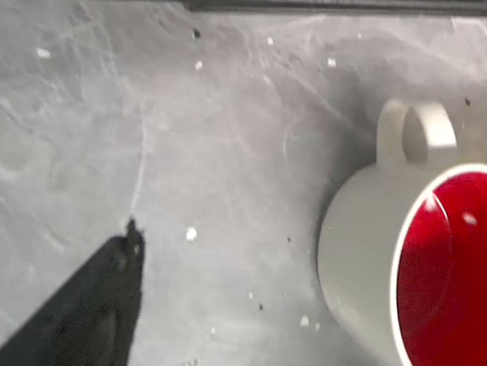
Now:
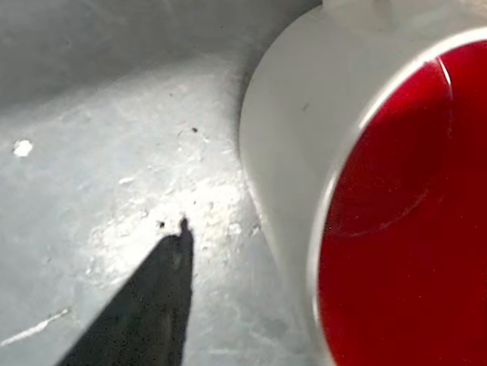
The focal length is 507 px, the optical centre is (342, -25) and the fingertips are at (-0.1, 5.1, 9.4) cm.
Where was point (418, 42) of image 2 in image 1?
[434, 171]
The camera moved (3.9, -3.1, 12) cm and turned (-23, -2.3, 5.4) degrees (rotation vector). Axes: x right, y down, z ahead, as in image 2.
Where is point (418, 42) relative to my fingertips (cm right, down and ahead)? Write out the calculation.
In image 1: (434, 171)
Lens distortion: small, but non-square pixels can throw off triangulation
Depth by eye ≈ 10.4 cm
Right of the camera = (x - centre x) × depth / focal length = (418 - 342) × 10.4 / 507 = 1.6 cm
Down from the camera = (y - centre y) × depth / focal length = (42 - (-25)) × 10.4 / 507 = 1.4 cm
Offset = (right, down, depth) - fingertips = (1.6, 1.4, 10.4) - (-0.1, 5.1, 9.4) = (1.7, -3.7, 1.0) cm
Between the fingers? no
